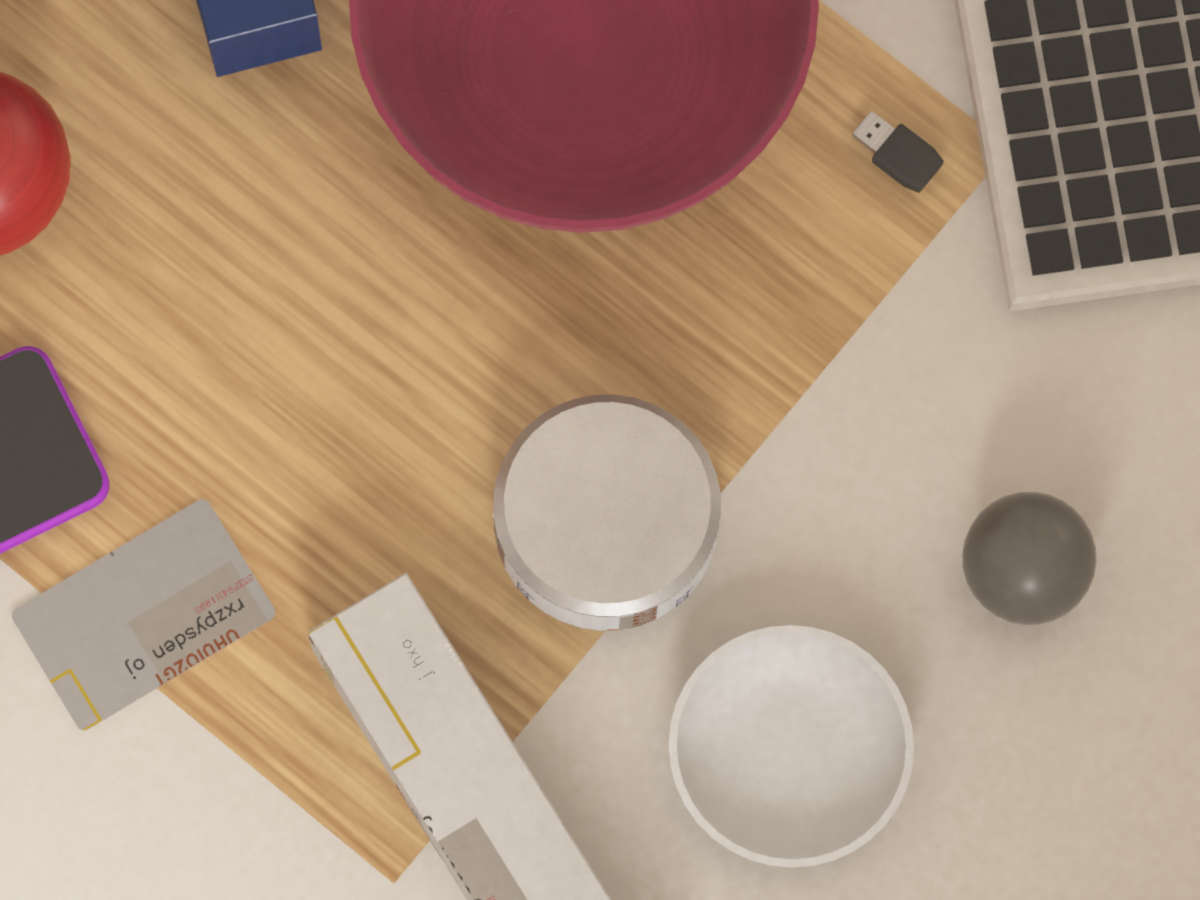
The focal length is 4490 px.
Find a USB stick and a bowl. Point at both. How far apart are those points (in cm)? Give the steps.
USB stick: at (899, 152), depth ≈ 173.0 cm
Bowl: at (791, 746), depth ≈ 168.0 cm
Difference in the image plane ≈ 23.0 cm
Depth difference = 173.0 − 168.0 = 5.0 cm
Straight-line distance = √(difference in the image plane² + depth difference²) = √(23.0² + 5.0²) = 23.5 cm
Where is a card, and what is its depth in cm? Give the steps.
Pixel: (143, 614)
Edges: (45, 672), (241, 555)
Apparent size = √((241 − 45)² + (672 − 555)²) = 228 px
Real size ≈ 8.5 cm
Distance from the camera = focal length × real size / apparent size = 4490 × 8.5 / 228 = 167.4 cm
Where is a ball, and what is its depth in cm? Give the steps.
Pixel: (1029, 558)
Edges: (962, 558), (1096, 558)
Apparent size = 1096 − 962 = 134 px
Real size ≈ 4.9 cm
Distance from the camera = focal length × real size / apparent size = 4490 × 4.9 / 134 = 164.2 cm
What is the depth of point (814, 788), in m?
1.676
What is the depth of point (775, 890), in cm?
167.1
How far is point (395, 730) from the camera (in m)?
1.646
